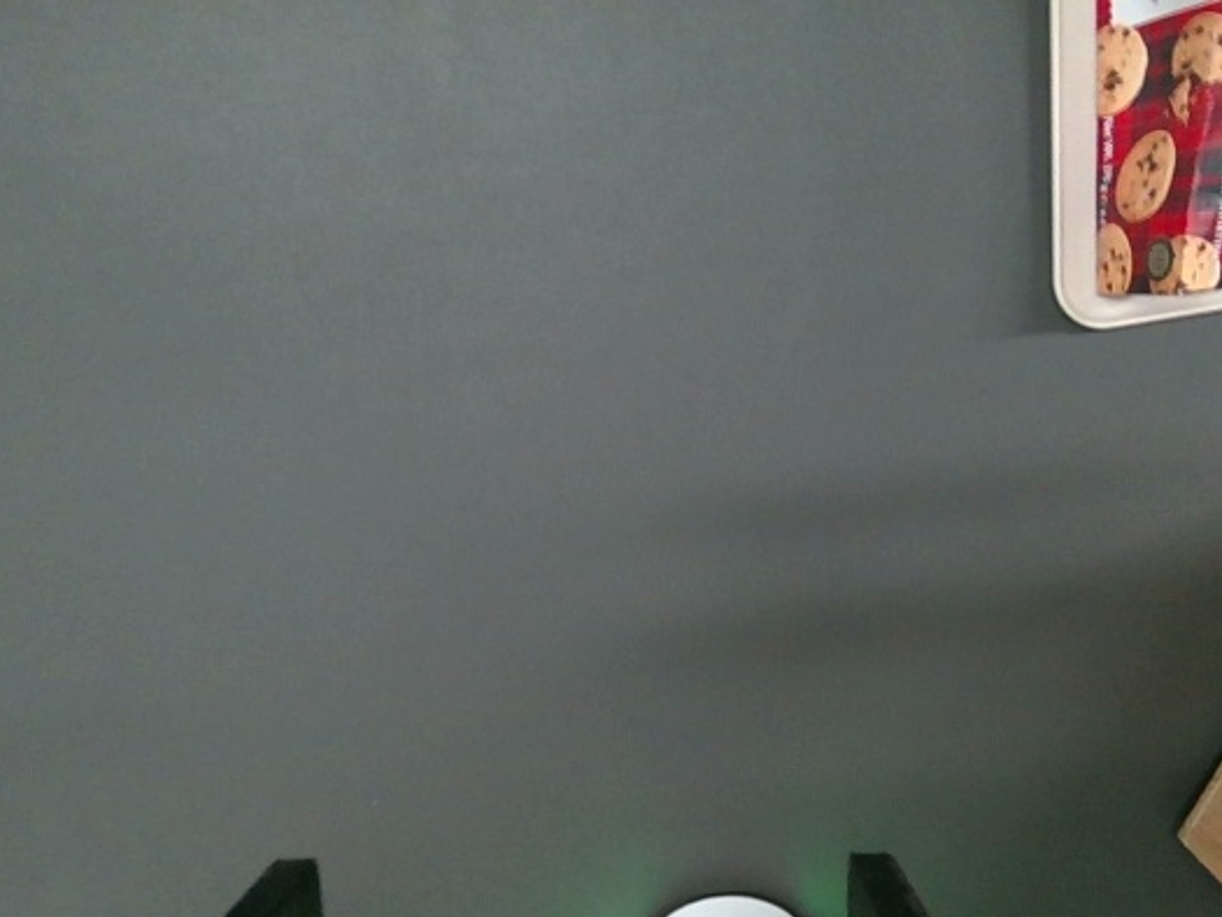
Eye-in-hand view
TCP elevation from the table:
46.6 cm
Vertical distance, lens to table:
60.1 cm
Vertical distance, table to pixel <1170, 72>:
3.7 cm
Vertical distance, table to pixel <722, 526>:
0.0 cm
